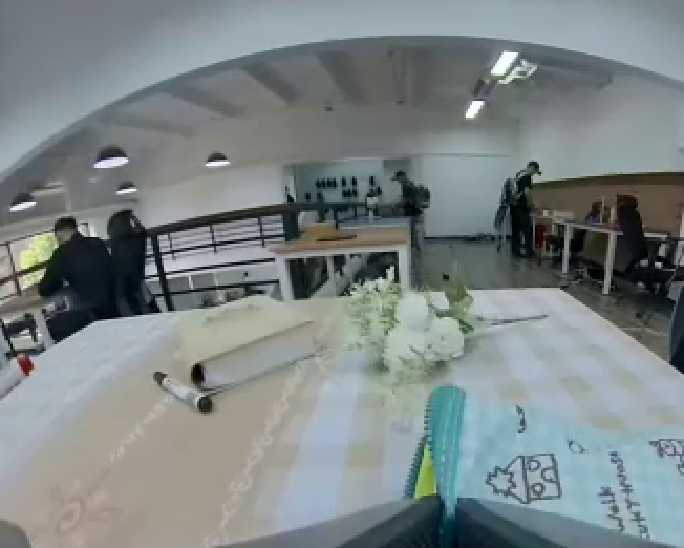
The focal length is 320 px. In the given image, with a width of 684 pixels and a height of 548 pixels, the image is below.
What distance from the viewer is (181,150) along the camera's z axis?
541.1 centimetres

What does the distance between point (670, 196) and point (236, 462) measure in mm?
4193

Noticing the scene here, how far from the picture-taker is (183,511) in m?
0.199

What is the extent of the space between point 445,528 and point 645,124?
4.581 m

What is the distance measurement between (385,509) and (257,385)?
1.041 ft

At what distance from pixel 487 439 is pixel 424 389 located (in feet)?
0.350

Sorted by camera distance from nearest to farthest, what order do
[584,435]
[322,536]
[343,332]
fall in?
[322,536]
[584,435]
[343,332]

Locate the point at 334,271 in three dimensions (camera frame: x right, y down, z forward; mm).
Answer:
(-78, -23, 3384)

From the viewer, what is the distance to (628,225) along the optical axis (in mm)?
2311

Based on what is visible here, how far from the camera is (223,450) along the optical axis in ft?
0.865

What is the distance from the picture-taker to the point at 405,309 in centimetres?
33.0

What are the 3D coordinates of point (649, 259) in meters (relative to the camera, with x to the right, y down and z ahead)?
(2.959, -0.316, 2.203)

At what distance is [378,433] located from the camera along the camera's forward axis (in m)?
0.250

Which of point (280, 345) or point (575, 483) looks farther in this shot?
point (280, 345)

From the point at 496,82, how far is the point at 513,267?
9.705 ft

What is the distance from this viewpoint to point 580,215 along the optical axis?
155.21 inches

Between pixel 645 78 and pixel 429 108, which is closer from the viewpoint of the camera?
pixel 645 78

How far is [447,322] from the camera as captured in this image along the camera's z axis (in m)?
0.313

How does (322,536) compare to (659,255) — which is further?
(659,255)

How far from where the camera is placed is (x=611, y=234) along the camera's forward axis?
263.0cm

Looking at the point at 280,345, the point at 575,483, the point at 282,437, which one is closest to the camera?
the point at 575,483

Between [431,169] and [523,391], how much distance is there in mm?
5540

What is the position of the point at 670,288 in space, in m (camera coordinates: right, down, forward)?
(3.248, -0.033, 2.101)
